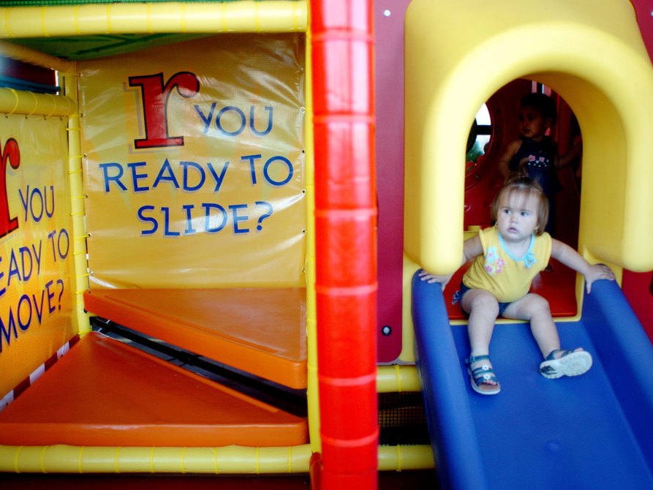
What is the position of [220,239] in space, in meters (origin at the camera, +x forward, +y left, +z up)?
(3.15, 0.53, 0.03)

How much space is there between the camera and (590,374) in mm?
2110

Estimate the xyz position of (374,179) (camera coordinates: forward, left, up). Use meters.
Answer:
(1.55, -0.12, 0.16)

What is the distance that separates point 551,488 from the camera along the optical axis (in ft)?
5.87

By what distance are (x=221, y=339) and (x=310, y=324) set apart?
63 cm

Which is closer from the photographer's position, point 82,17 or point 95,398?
point 82,17

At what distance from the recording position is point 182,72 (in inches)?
119

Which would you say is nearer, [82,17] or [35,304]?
[82,17]

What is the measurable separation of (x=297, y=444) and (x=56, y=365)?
1198 millimetres

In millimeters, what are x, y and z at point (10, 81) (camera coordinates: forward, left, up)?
(2431, 1227, 635)

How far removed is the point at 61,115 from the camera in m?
2.85

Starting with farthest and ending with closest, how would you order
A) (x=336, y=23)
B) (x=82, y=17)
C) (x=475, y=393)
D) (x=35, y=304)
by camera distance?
(x=35, y=304) > (x=475, y=393) > (x=82, y=17) > (x=336, y=23)

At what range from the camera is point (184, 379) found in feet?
8.57

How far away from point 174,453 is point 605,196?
5.68 feet

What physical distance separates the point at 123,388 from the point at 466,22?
6.05 ft

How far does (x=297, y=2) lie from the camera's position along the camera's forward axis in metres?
1.70

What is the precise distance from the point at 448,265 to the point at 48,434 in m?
1.50

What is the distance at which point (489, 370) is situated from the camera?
2.04 meters

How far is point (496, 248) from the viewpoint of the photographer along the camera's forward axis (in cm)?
228

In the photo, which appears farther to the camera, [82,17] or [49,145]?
[49,145]

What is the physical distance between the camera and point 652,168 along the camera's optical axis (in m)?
2.04

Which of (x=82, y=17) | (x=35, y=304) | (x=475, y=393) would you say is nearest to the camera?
(x=82, y=17)

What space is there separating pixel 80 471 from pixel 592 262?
6.43 feet
